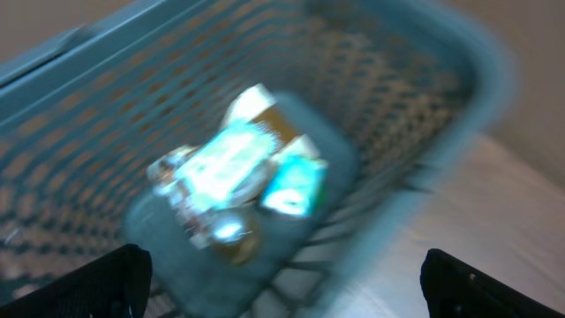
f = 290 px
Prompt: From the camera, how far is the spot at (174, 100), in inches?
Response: The depth is 14.3 in.

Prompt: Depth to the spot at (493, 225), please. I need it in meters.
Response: Close to 0.480 m.

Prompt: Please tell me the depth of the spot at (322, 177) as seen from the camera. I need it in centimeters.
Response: Roughly 46.9 cm from the viewpoint.

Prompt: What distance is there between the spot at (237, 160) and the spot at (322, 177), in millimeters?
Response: It's about 146 mm.

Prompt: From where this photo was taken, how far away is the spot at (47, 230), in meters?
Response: Estimated at 0.310 m.

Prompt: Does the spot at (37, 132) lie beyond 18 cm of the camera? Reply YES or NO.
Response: YES

